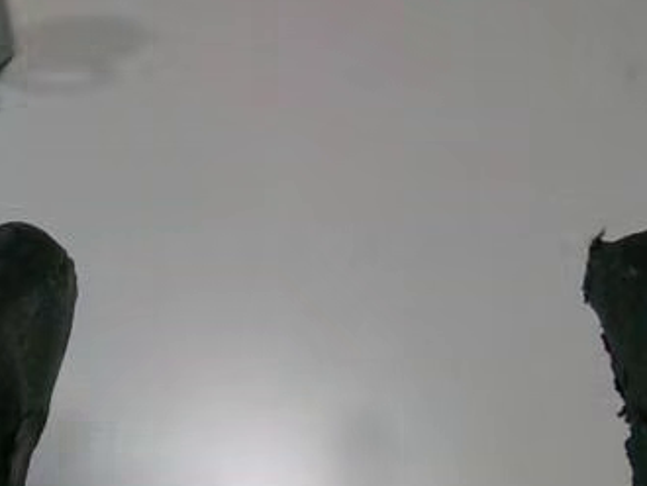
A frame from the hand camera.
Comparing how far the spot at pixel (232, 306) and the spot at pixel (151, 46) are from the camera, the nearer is the spot at pixel (232, 306).
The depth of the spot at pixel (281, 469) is 8.8in.
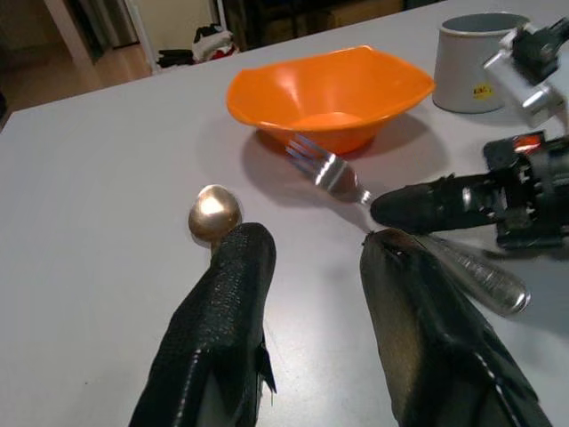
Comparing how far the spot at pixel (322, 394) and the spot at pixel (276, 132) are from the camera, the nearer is the spot at pixel (322, 394).
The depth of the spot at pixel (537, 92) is 6.7in.
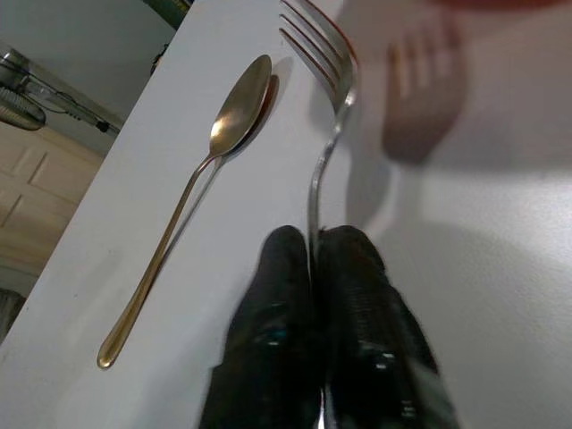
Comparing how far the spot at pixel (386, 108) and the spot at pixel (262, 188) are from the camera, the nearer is the spot at pixel (386, 108).
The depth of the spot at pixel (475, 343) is 3.2in.
